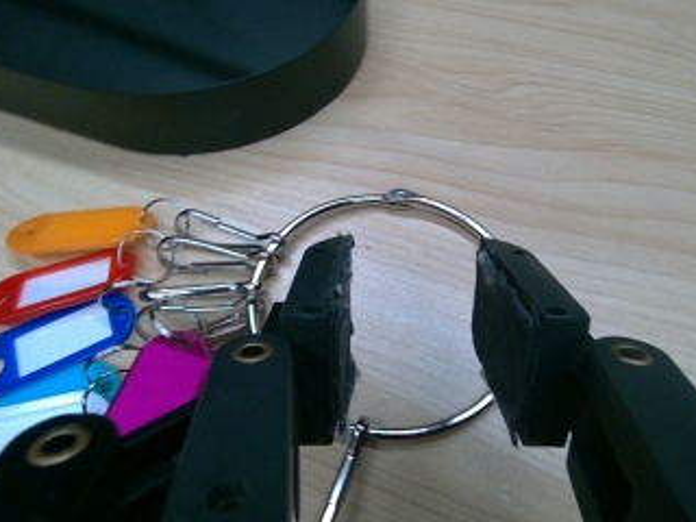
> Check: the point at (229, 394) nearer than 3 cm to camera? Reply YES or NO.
NO.
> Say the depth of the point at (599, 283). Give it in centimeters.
15.3 cm.
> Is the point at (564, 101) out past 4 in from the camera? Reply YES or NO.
YES.
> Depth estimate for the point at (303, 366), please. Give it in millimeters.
74 mm.
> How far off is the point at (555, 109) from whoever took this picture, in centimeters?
19.6 cm.
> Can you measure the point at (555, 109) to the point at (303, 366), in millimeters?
174 mm.
